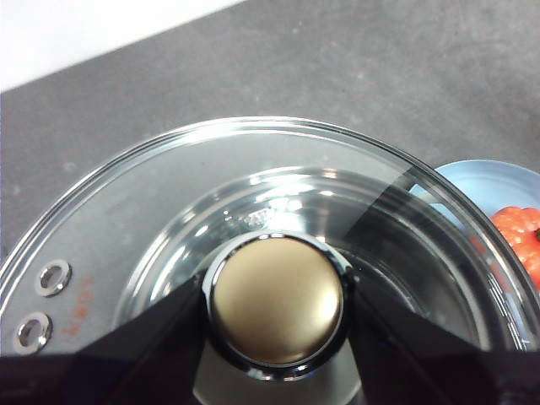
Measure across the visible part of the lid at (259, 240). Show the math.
Physical span ≈ 19.8 cm
Endpoints: (21, 240), (503, 240)
Span in the image = 503 - 21 = 482 px
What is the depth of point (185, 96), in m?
0.564
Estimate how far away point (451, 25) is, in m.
0.639
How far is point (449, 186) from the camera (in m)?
0.167
